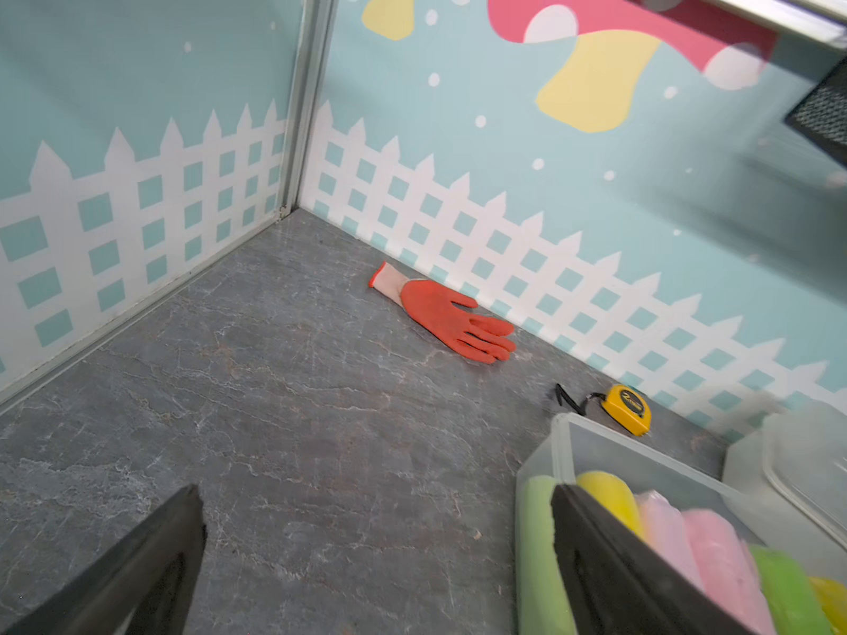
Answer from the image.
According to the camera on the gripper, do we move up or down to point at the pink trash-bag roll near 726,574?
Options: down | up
down
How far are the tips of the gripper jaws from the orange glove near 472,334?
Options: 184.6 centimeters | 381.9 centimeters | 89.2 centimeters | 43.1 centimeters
43.1 centimeters
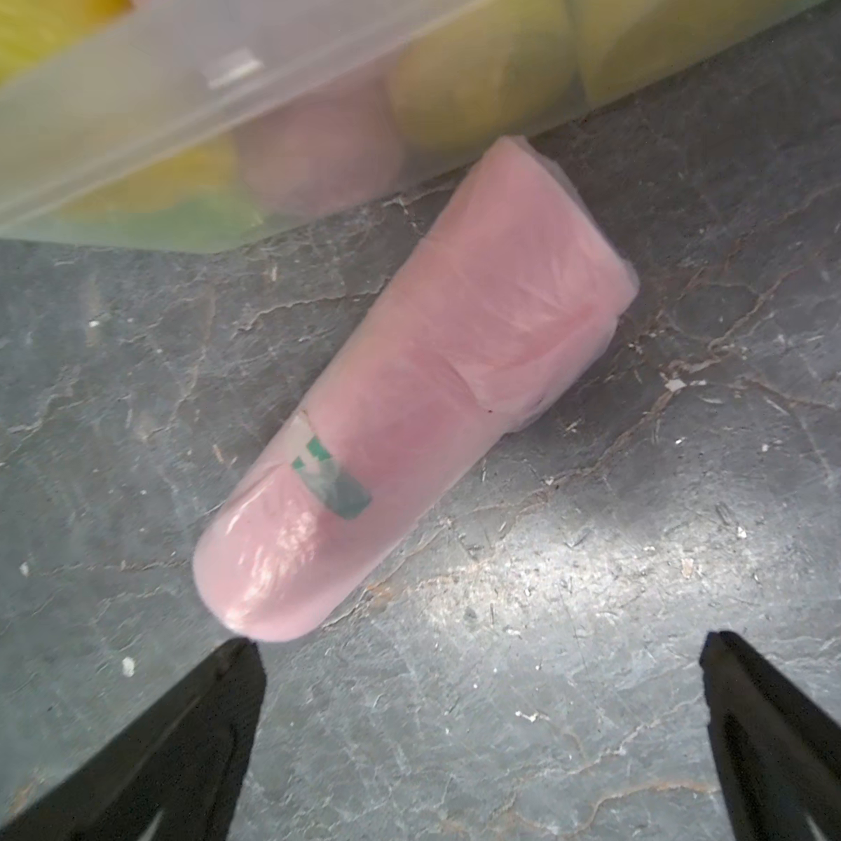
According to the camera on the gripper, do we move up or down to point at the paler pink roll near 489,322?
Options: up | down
up
